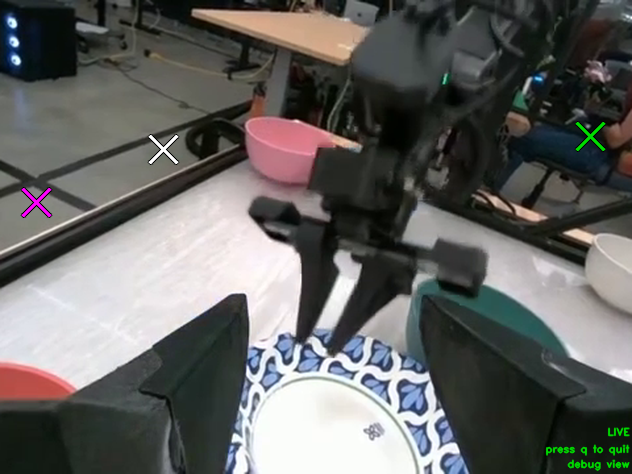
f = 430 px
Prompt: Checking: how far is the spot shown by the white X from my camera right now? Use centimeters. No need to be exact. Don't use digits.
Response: Two hundred sixty-two centimetres.

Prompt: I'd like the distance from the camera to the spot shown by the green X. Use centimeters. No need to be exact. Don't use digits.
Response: Two hundred five centimetres.

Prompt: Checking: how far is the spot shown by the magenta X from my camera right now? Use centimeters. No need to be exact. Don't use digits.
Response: One hundred eighty-three centimetres.

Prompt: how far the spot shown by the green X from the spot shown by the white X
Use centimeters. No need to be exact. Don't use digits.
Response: Two hundred thirty-one centimetres.

